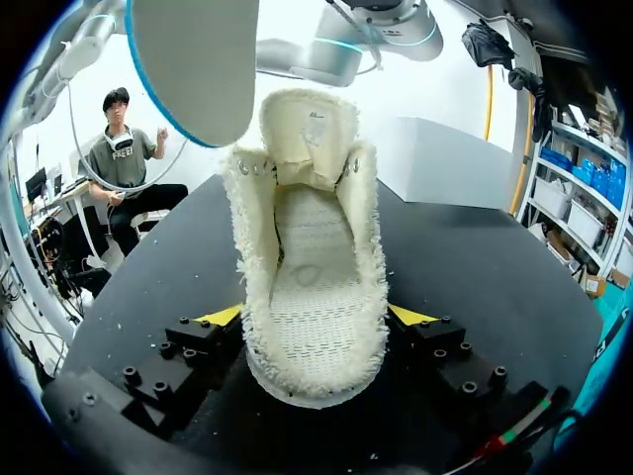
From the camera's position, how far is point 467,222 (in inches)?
10.95

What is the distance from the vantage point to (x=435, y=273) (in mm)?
174

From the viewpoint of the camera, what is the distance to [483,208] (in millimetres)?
343

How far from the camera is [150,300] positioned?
12.5 cm

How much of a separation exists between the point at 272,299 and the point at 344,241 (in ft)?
0.265

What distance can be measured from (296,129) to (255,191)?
0.238 ft

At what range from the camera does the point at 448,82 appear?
1037 mm

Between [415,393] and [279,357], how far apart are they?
85mm

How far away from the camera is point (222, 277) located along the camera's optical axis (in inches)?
6.25

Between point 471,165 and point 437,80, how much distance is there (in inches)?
56.10

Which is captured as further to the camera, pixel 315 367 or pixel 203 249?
pixel 203 249

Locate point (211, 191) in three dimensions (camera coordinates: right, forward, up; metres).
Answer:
(-0.195, 0.341, 0.081)

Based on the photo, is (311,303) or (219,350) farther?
(311,303)

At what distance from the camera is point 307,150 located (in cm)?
17.7

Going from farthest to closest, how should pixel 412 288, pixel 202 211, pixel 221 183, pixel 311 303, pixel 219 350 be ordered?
pixel 221 183 > pixel 202 211 > pixel 412 288 > pixel 311 303 > pixel 219 350

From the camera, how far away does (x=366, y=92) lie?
1175mm

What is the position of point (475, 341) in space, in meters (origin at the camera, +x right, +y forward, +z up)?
(0.115, 0.105, -0.078)

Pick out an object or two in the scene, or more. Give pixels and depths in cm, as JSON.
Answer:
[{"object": "tongue", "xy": [302, 134], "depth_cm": 16.8}]
